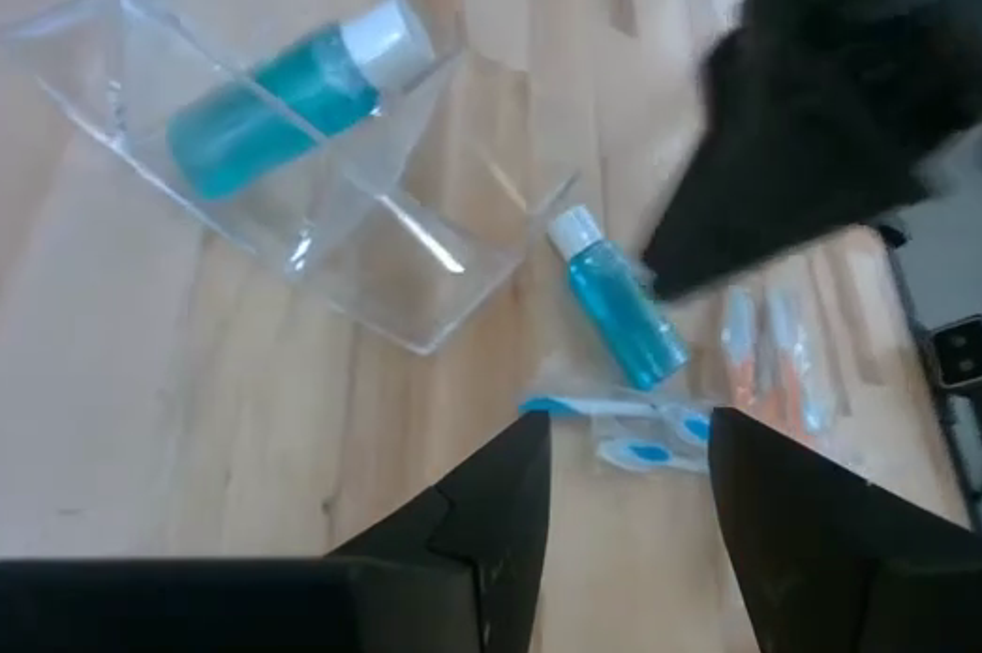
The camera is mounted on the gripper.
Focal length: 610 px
Which way must you shift to be aligned with the white cap at pixel <387, 42>: left or right? My answer: left.
Going 0.26 m along the direction the fingers point: short of the white cap at pixel <387, 42> still? Nope
Self-check: in my camera frame, up or down to aim at the white cap at pixel <387, 42>? Should be up.
